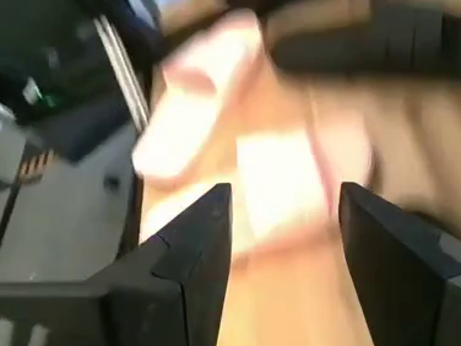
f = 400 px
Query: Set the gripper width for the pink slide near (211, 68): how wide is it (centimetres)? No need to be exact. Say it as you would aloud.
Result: nine centimetres
